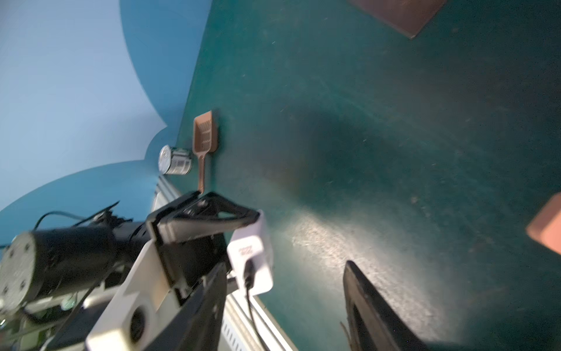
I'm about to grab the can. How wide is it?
About 9.2 cm, judging by the image.
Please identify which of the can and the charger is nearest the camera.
That would be the charger.
